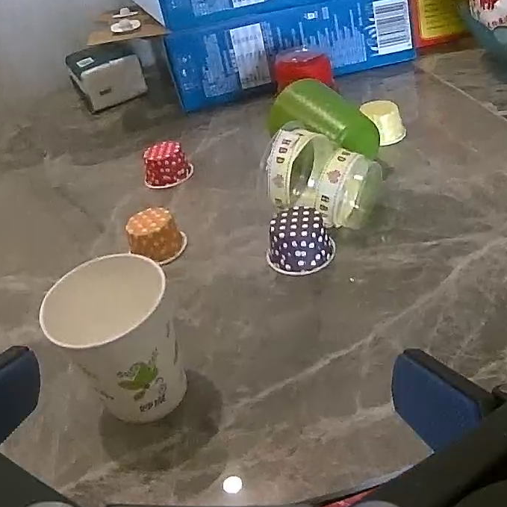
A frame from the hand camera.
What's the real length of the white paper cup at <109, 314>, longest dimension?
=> about 10 centimetres
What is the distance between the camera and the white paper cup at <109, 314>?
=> about 31 centimetres
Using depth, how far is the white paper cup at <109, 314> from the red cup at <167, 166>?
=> about 24 centimetres
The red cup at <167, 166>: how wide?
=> about 4 centimetres
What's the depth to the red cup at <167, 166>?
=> about 53 centimetres
